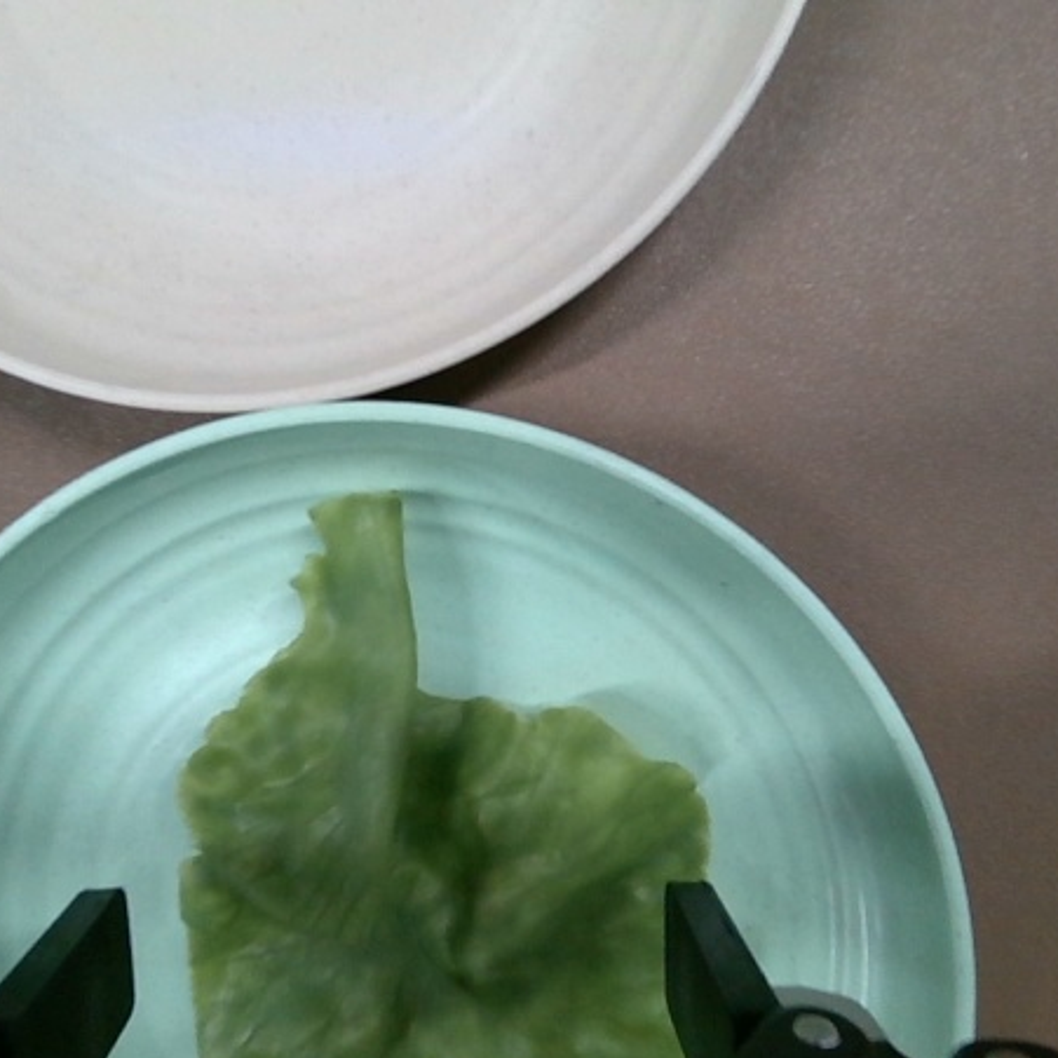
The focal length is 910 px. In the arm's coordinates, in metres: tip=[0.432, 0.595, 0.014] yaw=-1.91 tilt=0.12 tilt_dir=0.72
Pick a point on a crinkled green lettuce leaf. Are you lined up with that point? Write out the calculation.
Crinkled green lettuce leaf: pixel (432, 880)
Going straight down, the gripper lands at: (401, 897)
Offset right in the picture ≈ 0.006 m
Offset up in the picture ≈ 0.003 m
Picture right, in the arm's axes = (cos(yaw), sin(yaw)) = (cos(-1.91), sin(-1.91)) = (-0.333, -0.943)
Picture up, in the arm's axes = (-sin(yaw), cos(yaw)) = (0.943, -0.333)
Move = offset right * picture right + offset up * picture up = 0.006 * (-0.333, -0.943) + 0.003 * (0.943, -0.333) = (0.001, -0.007) m
Target = tip + move = (0.432, 0.595) + (0.001, -0.007) = (0.433, 0.588) m
Distance to move = sqrt(0.001^2 + (-0.007)^2) = 0.007 m
Lined up (within 0.02 m)? 0.007 < 0.02, so yes
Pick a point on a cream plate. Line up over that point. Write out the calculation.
Cream plate: pixel (242, 188)
Going straight down, the gripper lands at: (401, 897)
Offset right in the picture ≈ -0.027 m
Offset up in the picture ≈ 0.128 m
Picture right, in the arm's axes = (cos(yaw), sin(yaw)) = (cos(-1.91), sin(-1.91)) = (-0.333, -0.943)
Picture up, in the arm's axes = (-sin(yaw), cos(yaw)) = (0.943, -0.333)
Move = offset right * picture right + offset up * picture up = -0.027 * (-0.333, -0.943) + 0.128 * (0.943, -0.333) = (0.130, -0.017) m
Target = tip + move = (0.432, 0.595) + (0.130, -0.017) = (0.562, 0.578) m
Distance to move = sqrt(0.130^2 + (-0.017)^2) = 0.131 m
Lined up before moving (within 0.02 m)? 0.131 >= 0.02, so no
